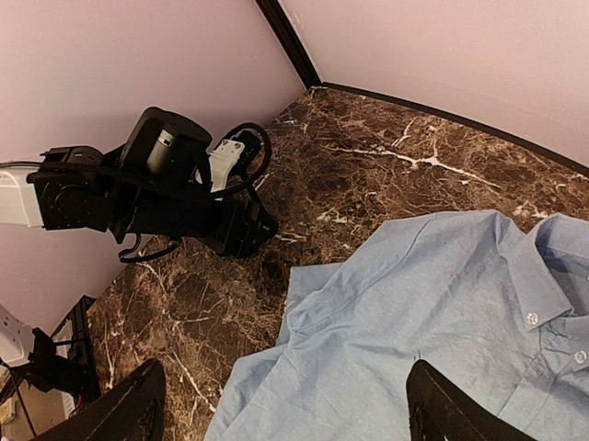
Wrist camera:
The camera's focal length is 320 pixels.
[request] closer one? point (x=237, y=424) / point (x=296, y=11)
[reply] point (x=237, y=424)
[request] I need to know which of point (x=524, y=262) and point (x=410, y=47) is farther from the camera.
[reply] point (x=410, y=47)
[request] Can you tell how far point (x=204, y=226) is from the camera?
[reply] approx. 32.6 centimetres
